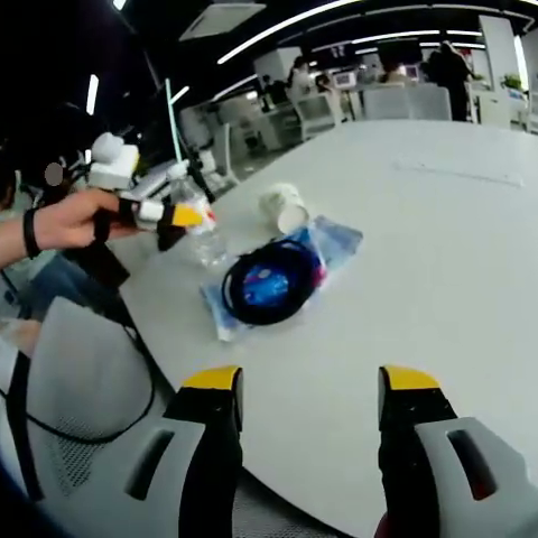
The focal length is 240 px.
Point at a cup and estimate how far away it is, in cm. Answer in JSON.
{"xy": [283, 206], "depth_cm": 35.7}
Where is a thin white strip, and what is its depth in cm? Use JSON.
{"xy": [235, 86], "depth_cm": 354.5}
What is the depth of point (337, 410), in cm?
16.9
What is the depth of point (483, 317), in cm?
18.1
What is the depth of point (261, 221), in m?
0.45
